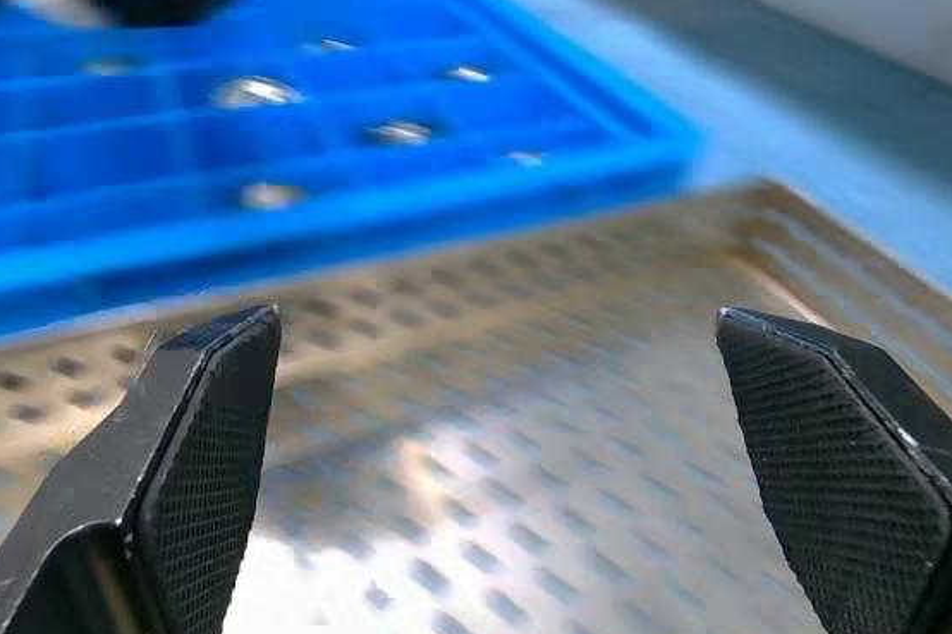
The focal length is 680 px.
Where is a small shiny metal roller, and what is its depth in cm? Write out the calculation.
Pixel: (246, 91)
Endpoints: (215, 94), (290, 88)
Size in the image = sqrt((290 - 215)^2 + (94 - 88)^2) = 75 px
Physical size: about 3.4 cm
Depth = focal length * physical size / size in the image = 680 * 3.4 / 75 = 30.8 cm
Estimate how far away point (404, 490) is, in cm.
19.3
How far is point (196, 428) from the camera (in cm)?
7.1
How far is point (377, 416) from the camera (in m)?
0.21
